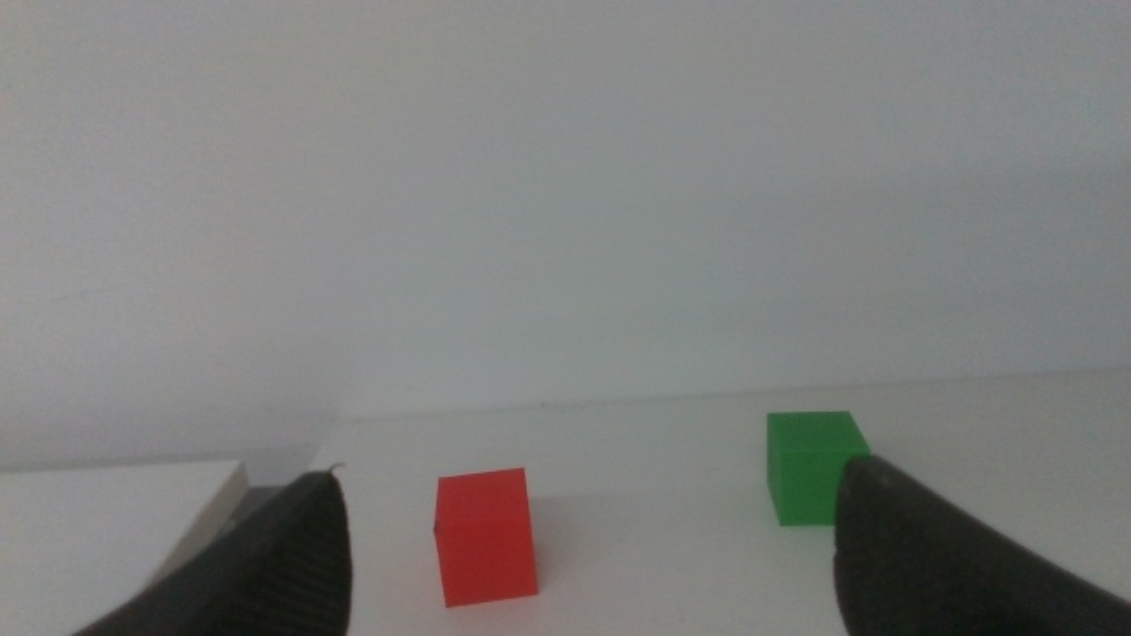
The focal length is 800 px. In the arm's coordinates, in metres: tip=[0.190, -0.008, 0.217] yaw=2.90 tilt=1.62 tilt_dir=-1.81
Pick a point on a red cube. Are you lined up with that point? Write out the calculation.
Red cube: pixel (485, 537)
Spot straight below the gripper: below the picture
Gap right in the picture ≈ -0.058 m
Gap up in the picture ≈ 0.257 m
Picture right, in the arm's axes = (cos(yaw), sin(yaw)) = (cos(2.90), sin(2.90)) = (-0.971, 0.239)
Picture up, in the arm's axes = (-sin(yaw), cos(yaw)) = (-0.239, -0.971)
Move = gap right × picture right + gap up × picture up = -0.058 × (-0.971, 0.239) + 0.257 × (-0.239, -0.971) = (-0.005, -0.263) m
Goal = tip + move = (0.190, -0.008) + (-0.005, -0.263) = (0.185, -0.271) m
Distance to move = √((-0.005)² + (-0.263)²) = 0.263 m
Lined up (within 0.02 m)? 0.263 ≥ 0.02, so no
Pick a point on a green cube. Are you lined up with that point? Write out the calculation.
Green cube: pixel (815, 440)
Spot straight below the gripper: below the picture
Gap right in the picture ≈ 0.133 m
Gap up in the picture ≈ 0.321 m
Picture right, in the arm's axes = (cos(yaw), sin(yaw)) = (cos(2.90), sin(2.90)) = (-0.971, 0.239)
Picture up, in the arm's axes = (-sin(yaw), cos(yaw)) = (-0.239, -0.971)
Move = gap right × picture right + gap up × picture up = 0.133 × (-0.971, 0.239) + 0.321 × (-0.239, -0.971) = (-0.206, -0.280) m
Goal = tip + move = (0.190, -0.008) + (-0.206, -0.280) = (-0.016, -0.288) m
Distance to move = √((-0.206)² + (-0.280)²) = 0.348 m
Lined up (within 0.02 m)? 0.348 ≥ 0.02, so no
